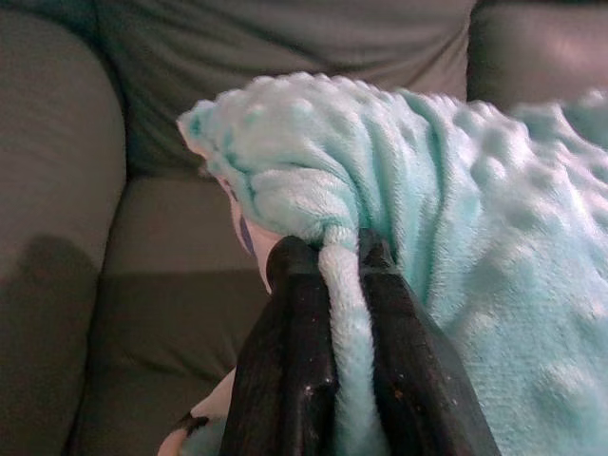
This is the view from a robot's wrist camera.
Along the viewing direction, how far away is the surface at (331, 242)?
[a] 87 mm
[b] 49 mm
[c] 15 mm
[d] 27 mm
[a] 87 mm
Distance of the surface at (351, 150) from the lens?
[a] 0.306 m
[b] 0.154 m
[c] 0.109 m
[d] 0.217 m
[c] 0.109 m
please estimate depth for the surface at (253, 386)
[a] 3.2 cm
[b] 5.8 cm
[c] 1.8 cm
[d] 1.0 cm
[b] 5.8 cm
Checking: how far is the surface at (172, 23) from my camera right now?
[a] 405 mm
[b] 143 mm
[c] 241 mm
[a] 405 mm
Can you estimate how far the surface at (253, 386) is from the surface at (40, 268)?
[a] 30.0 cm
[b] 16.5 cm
[a] 30.0 cm
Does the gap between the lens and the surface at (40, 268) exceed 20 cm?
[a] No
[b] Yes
[b] Yes
